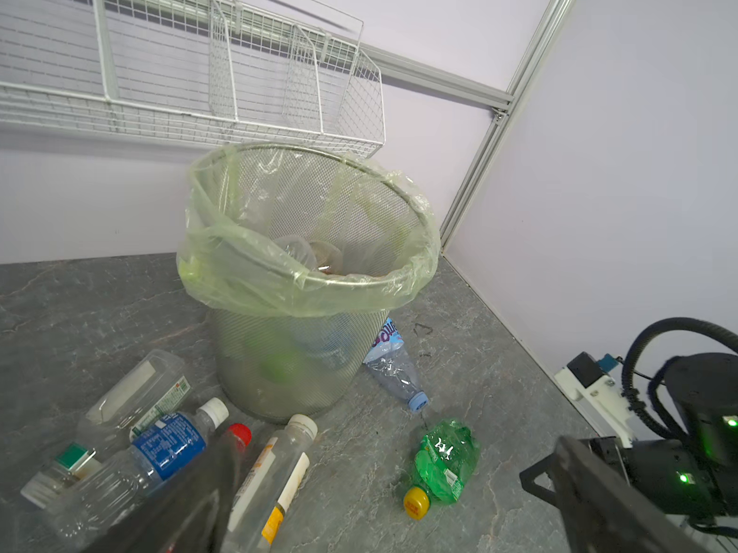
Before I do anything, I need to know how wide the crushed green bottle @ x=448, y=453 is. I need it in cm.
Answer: 8.1 cm
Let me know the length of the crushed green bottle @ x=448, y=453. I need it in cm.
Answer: around 13.7 cm
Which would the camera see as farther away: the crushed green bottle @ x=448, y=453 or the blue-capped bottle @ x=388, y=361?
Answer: The farther one is the blue-capped bottle.
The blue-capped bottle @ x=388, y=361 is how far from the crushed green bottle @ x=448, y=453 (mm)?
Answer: About 159 mm.
